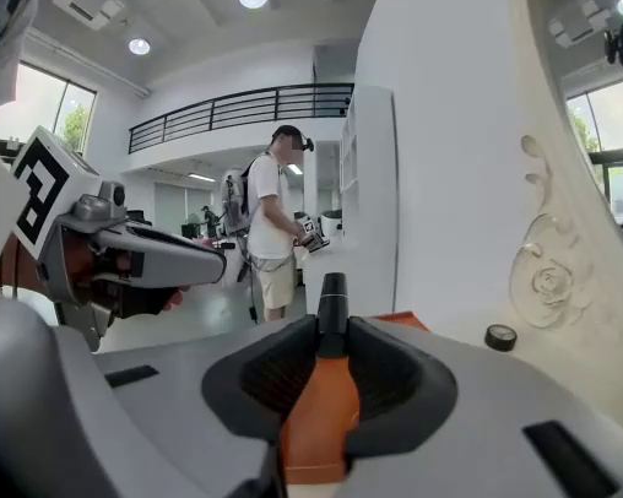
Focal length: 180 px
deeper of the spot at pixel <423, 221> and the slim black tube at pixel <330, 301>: the spot at pixel <423, 221>
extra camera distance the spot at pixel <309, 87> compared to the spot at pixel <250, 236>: 166.0 centimeters
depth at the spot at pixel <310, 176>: 294.1 centimeters
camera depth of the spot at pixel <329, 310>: 11.2 centimeters
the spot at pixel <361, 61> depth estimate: 172.2 centimeters
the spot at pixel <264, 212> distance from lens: 100.8 centimeters
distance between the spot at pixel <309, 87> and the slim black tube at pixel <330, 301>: 406.0 centimeters
